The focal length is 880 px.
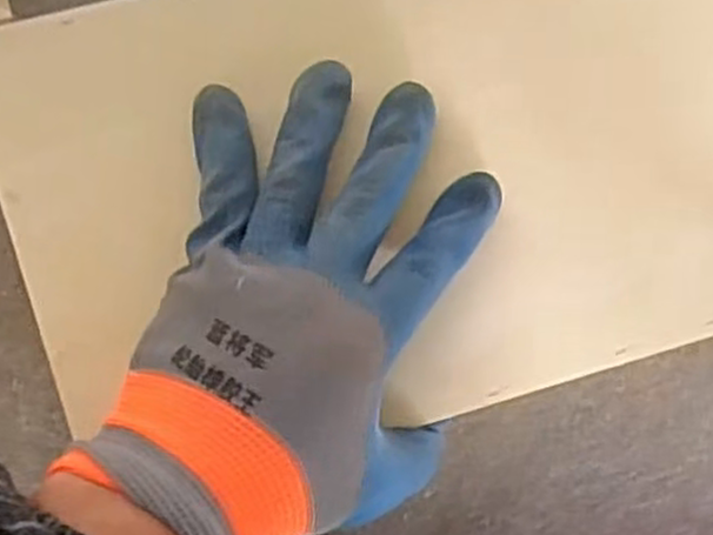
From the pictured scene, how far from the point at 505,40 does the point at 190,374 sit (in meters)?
0.197

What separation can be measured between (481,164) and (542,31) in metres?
0.066

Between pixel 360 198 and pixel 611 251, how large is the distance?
0.118 m

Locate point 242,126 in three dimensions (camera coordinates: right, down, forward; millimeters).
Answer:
(-45, -56, 366)

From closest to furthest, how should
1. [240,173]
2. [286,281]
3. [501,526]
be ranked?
[286,281] < [240,173] < [501,526]

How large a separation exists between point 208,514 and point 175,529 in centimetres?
1.2

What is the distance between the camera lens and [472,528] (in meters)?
0.492

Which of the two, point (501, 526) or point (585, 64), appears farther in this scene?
point (501, 526)

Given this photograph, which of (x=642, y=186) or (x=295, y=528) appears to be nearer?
(x=295, y=528)

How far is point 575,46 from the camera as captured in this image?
39.2 centimetres

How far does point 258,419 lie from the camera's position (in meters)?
0.312

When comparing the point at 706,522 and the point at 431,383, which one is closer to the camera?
the point at 431,383

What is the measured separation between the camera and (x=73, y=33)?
1.232 feet

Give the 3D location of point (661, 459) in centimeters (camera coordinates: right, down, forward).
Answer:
(18.0, 11.3, 50.0)

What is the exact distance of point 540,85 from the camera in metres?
0.390

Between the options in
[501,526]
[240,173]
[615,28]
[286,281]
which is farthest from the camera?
[501,526]

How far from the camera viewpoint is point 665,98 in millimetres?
389

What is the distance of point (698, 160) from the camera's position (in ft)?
1.261

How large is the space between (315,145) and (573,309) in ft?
0.433

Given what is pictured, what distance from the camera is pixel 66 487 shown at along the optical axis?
30.7cm

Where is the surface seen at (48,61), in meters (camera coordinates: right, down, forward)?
(-0.122, -0.082, 0.374)

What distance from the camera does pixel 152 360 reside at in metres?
0.341

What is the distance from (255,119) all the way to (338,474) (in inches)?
5.95
